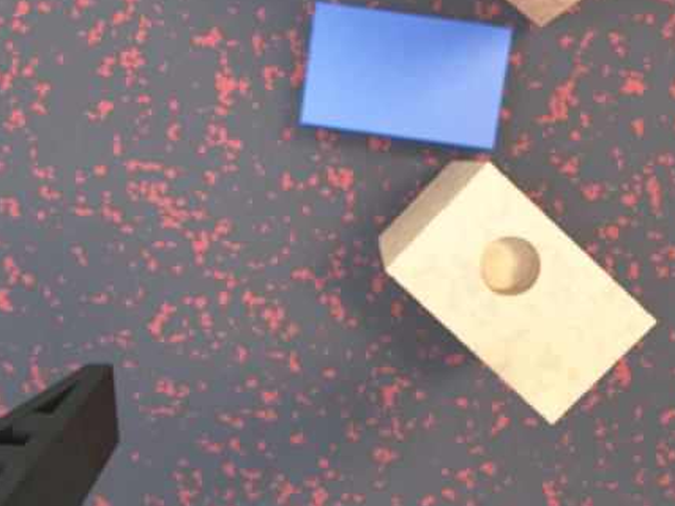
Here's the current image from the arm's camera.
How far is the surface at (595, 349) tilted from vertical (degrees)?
90
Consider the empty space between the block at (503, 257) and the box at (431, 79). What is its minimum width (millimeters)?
5
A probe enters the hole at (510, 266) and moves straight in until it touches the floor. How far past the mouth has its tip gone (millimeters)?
10
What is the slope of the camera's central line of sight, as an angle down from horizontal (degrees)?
81
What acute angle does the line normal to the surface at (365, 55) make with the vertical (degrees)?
0
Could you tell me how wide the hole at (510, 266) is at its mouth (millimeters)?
16
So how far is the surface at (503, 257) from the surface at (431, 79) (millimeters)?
63
